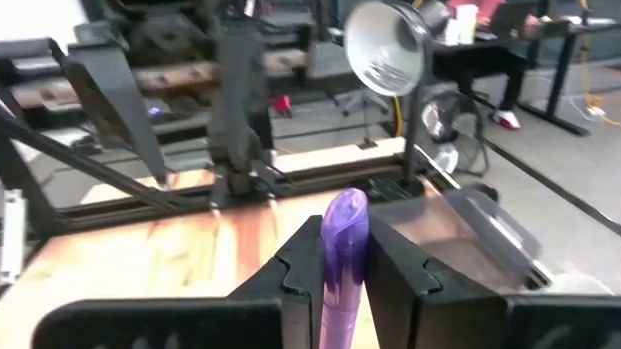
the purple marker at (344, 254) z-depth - 3.6 inches.
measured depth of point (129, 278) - 19.4 inches.
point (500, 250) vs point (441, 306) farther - Point (500, 250).
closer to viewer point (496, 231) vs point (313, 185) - Point (496, 231).
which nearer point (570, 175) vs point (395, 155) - Point (395, 155).
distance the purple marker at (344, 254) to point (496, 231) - 16.9 inches.
